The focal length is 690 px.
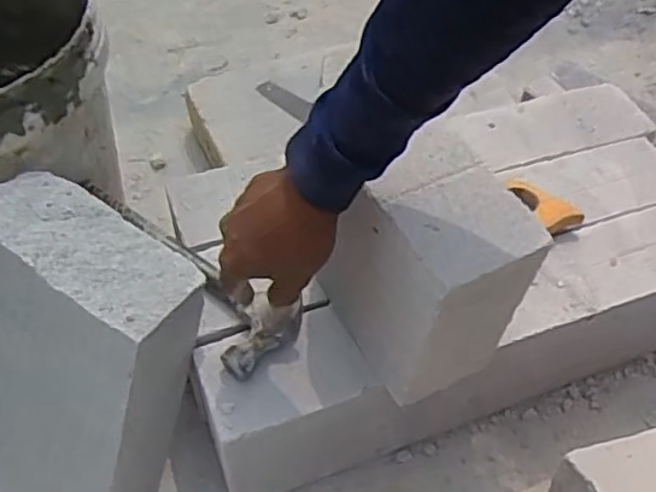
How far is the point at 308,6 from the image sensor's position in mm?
1248

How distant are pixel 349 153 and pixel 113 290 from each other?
0.820 feet

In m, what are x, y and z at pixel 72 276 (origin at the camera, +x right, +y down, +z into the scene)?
(-0.205, 0.025, 0.559)

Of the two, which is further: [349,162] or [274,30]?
[274,30]

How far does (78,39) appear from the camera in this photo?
63.8 centimetres

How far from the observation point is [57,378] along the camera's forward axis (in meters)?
0.582

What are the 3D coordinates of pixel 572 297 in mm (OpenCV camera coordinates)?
(245, 51, 692)

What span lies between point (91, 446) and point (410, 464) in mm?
353

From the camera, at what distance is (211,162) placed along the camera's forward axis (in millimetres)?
1017

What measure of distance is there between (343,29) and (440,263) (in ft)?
2.718

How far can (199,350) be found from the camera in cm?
64.2

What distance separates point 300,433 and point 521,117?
0.474 metres

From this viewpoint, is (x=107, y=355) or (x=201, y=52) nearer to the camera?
(x=107, y=355)

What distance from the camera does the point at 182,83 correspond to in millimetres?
1112

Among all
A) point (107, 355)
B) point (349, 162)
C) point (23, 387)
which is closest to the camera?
point (349, 162)

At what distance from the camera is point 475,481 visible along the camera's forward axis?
76.9cm

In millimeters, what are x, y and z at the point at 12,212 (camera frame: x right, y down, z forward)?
(-264, -28, 583)

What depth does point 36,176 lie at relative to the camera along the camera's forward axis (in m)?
0.622

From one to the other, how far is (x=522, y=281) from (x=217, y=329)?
287 millimetres

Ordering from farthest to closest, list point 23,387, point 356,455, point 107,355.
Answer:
point 356,455 > point 23,387 > point 107,355

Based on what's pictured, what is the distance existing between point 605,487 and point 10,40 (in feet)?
2.621

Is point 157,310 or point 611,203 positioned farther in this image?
point 611,203

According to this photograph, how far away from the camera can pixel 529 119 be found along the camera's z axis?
0.847m
